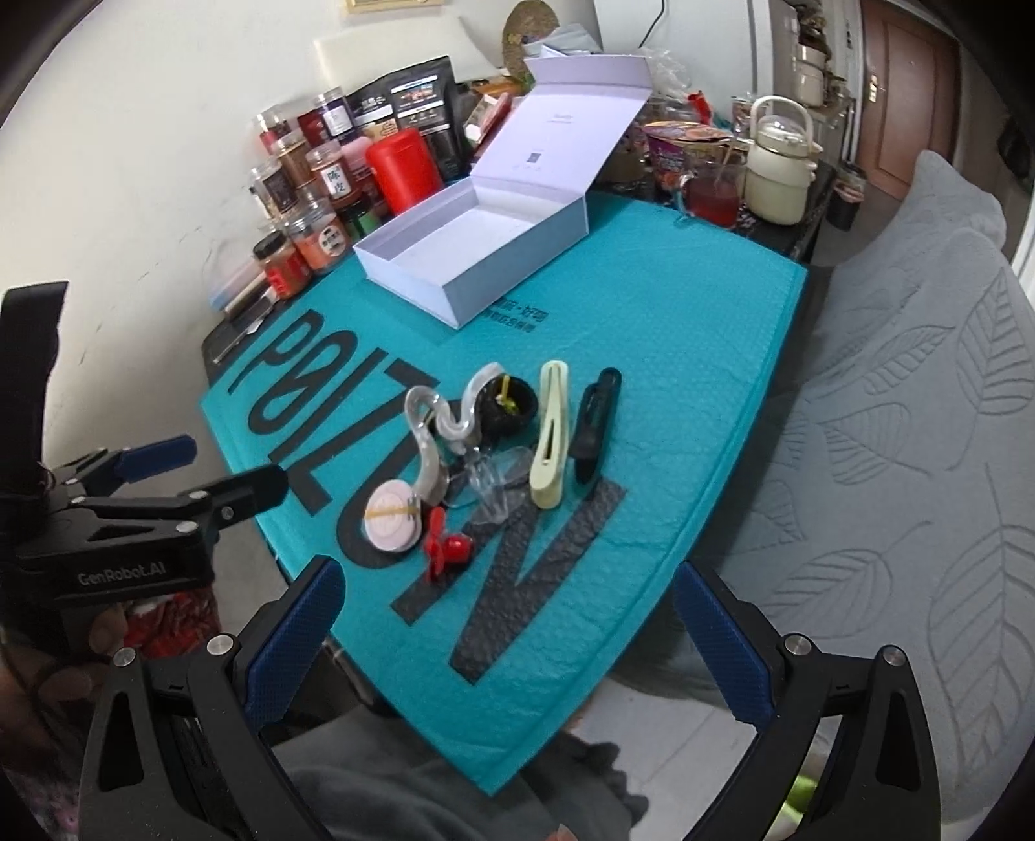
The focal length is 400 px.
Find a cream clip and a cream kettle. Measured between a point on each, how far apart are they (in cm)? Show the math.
Cream clip: at (548, 468), depth ≈ 27.0 cm
Cream kettle: at (781, 171), depth ≈ 34.0 cm
Difference in the image plane ≈ 50.2 cm
Depth difference = 34.0 - 27.0 = 7.0 cm
Straight-line distance = √(difference in the image plane² + depth difference²) = √(50.2² + 7.0²) = 50.7 cm
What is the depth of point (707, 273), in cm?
36.6
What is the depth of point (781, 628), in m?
0.224
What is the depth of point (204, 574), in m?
0.088
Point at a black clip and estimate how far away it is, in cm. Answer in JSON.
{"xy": [601, 395], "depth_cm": 29.2}
